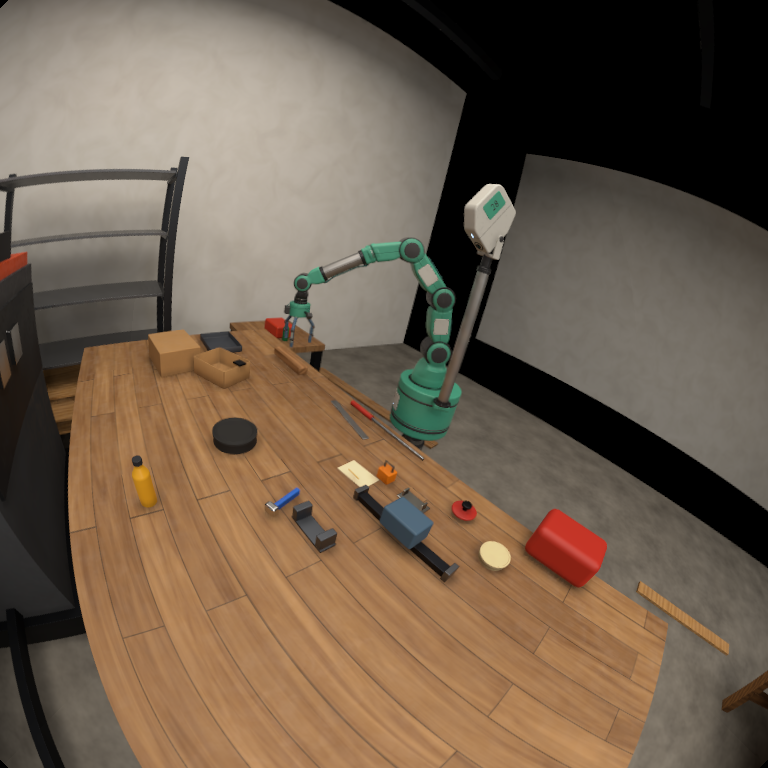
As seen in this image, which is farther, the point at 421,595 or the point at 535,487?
the point at 535,487

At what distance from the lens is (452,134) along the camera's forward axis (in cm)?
416.2

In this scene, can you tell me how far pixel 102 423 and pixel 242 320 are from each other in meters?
2.744

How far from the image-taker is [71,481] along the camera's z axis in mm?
700

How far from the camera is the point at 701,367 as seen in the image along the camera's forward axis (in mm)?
4014

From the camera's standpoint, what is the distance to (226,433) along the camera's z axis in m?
1.136

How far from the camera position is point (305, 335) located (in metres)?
3.163

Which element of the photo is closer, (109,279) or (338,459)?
(338,459)

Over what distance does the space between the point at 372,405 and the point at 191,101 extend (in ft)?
12.322

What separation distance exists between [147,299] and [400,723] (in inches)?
143.81

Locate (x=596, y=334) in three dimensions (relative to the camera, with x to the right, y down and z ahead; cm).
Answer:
(433.3, -100.9, 557.4)

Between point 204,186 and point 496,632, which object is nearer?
point 496,632

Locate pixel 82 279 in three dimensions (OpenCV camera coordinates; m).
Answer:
(-2.861, -0.992, 2.008)

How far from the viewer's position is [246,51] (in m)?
1.828

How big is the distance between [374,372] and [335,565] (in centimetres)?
356.0

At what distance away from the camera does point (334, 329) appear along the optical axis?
180.64 inches

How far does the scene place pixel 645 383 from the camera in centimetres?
493.6

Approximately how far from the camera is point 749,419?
325.6cm

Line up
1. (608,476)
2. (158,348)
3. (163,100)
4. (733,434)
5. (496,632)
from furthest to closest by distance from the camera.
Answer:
(733,434)
(608,476)
(163,100)
(158,348)
(496,632)

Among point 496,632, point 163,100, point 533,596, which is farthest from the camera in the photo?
point 163,100

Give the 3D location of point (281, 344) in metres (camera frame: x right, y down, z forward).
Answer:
(-0.722, -0.278, 2.194)

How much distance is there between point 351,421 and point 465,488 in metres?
0.605

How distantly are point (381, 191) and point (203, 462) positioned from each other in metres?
4.194
